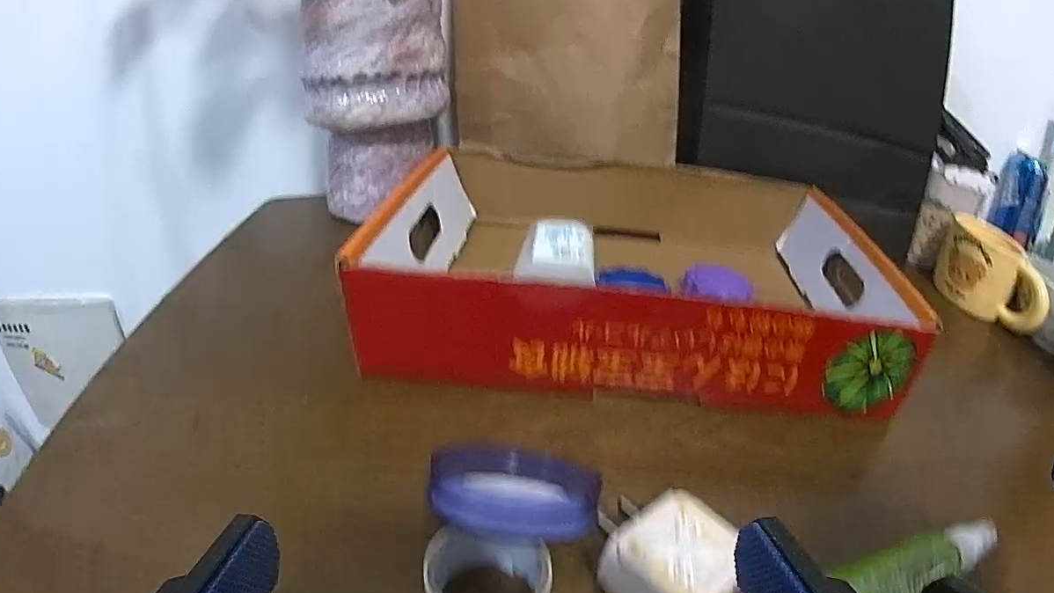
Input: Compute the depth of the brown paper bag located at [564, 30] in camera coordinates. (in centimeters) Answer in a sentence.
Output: The depth of the brown paper bag located at [564, 30] is 40 centimeters.
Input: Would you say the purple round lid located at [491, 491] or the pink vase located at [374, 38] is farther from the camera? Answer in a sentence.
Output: Comparing the pink vase located at [374, 38] and the purple round lid located at [491, 491], the more distant object is the pink vase.
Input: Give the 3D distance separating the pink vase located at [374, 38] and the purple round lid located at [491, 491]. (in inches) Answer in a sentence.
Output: The purple round lid located at [491, 491] lies at a distance from the pink vase located at [374, 38] of about 14 inches.
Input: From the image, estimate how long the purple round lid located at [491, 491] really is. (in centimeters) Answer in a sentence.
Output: Physically, the purple round lid located at [491, 491] is about 6 centimeters in length.
